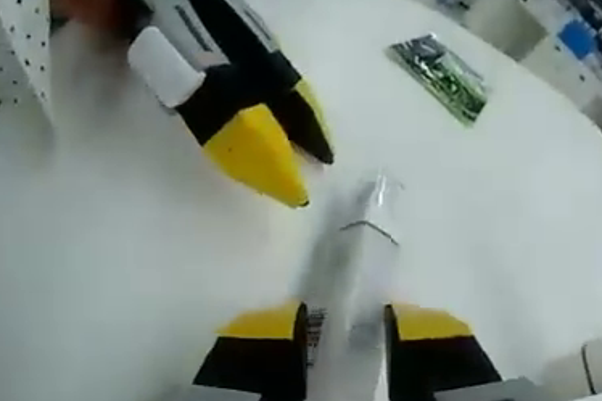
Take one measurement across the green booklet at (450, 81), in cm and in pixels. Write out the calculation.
Real size ~ 12.9 cm
Opposite edges: (407, 40), (481, 110)
Size in pixels = sqrt((481 - 407)**2 + (110 - 40)**2) = 102 px
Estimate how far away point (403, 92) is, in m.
0.338
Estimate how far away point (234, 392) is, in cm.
6.1
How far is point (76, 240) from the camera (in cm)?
11.7
